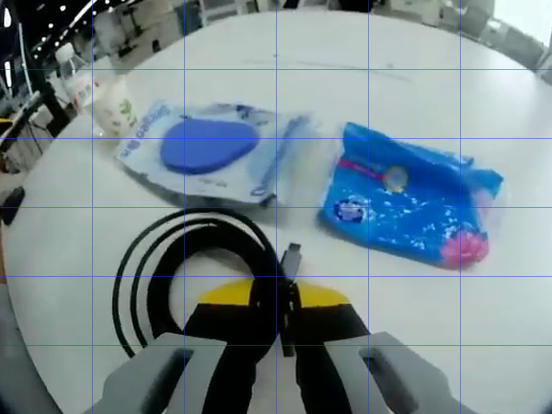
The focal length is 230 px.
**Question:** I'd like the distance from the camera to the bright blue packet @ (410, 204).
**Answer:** Maybe 13.6cm.

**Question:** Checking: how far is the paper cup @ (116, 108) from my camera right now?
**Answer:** Close to 21.5cm.

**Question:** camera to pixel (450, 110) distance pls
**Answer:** Looks like 20.2cm.

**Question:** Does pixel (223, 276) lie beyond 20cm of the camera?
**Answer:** no

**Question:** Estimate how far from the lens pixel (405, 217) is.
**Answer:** 13.4cm.

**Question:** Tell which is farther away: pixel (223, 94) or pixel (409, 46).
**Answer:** Looks like pixel (409, 46).

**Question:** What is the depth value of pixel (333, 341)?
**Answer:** Roughly 6.4cm from the viewpoint.

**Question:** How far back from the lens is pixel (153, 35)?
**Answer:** 299.0cm, roughly.

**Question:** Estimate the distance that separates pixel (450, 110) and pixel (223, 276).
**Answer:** It comes to 30.7cm.

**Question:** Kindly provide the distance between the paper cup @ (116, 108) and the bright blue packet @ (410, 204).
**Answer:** approx 32.9cm

